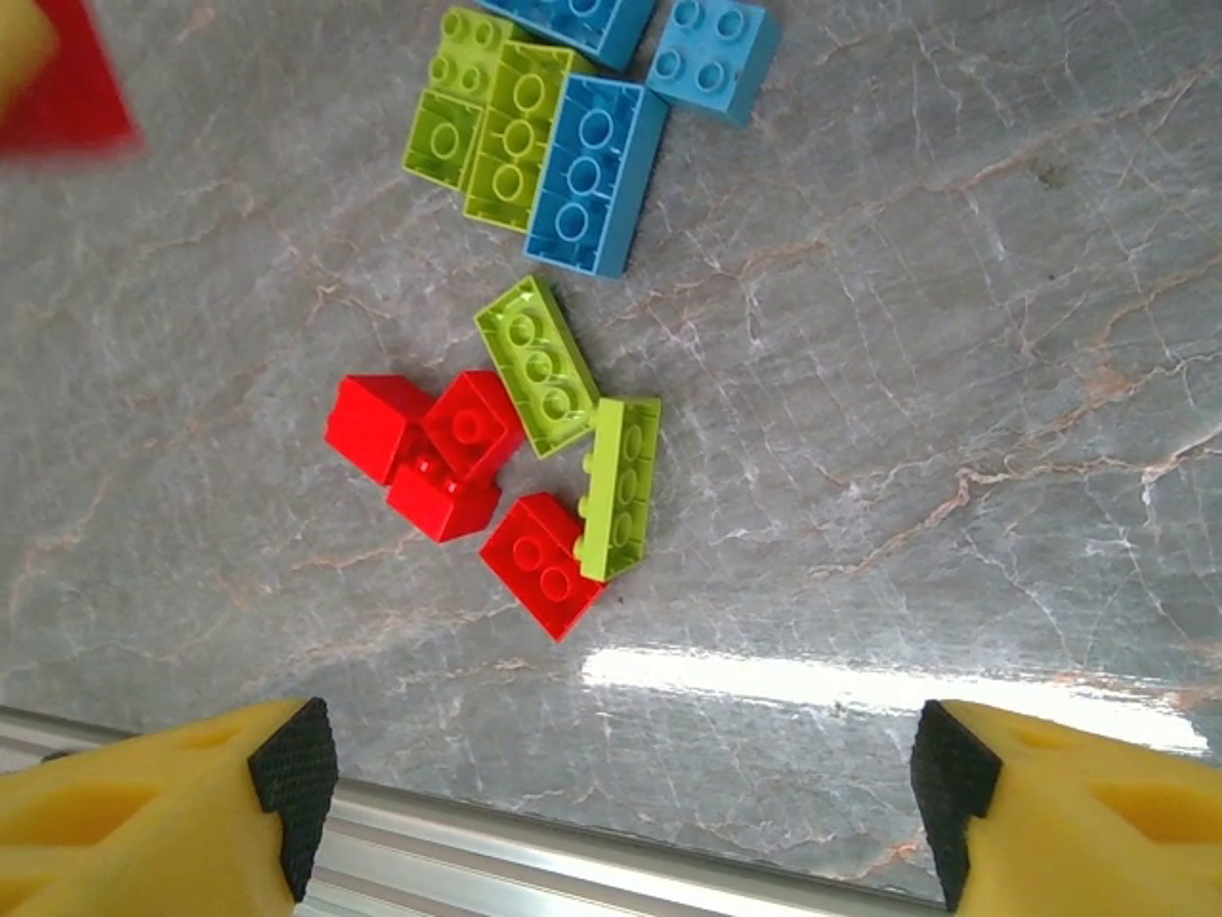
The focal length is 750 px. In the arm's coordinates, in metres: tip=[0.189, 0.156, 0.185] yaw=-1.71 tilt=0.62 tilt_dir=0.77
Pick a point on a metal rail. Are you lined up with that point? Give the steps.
Metal rail: at (573, 870)
Going straight down, the gripper lands at: (879, 516)
Gap right in the picture ≈ -0.120 m
Gap up in the picture ≈ -0.162 m
Picture right, in the arm's axes = (cos(yaw), sin(yaw)) = (cos(-1.71), sin(-1.71)) = (-0.139, -0.990)
Picture up, in the arm's axes = (-sin(yaw), cos(yaw)) = (0.990, -0.139)
Move = gap right × picture right + gap up × picture up = -0.120 × (-0.139, -0.990) + (-0.162) × (0.990, -0.139) = (-0.144, 0.141) m
Goal = tip + move = (0.189, 0.156) + (-0.144, 0.141) = (0.045, 0.297) m
Length of the move = √((-0.144)² + 0.141²) = 0.202 m
Lined up (within 0.02 m)? 0.202 ≥ 0.02, so no
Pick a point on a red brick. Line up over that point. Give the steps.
Red brick: at (545, 560)
Going straight down, the gripper lands at: (879, 516)
Gap right in the picture ≈ -0.116 m
Gap up in the picture ≈ -0.023 m
Picture right, in the arm's axes = (cos(yaw), sin(yaw)) = (cos(-1.71), sin(-1.71)) = (-0.139, -0.990)
Picture up, in the arm's axes = (-sin(yaw), cos(yaw)) = (0.990, -0.139)
Move = gap right × picture right + gap up × picture up = -0.116 × (-0.139, -0.990) + (-0.023) × (0.990, -0.139) = (-0.007, 0.118) m
Goal = tip + move = (0.189, 0.156) + (-0.007, 0.118) = (0.182, 0.274) m
Length of the move = √((-0.007)² + 0.118²) = 0.118 m
Already lined up (within 0.02 m)? 0.118 ≥ 0.02, so no
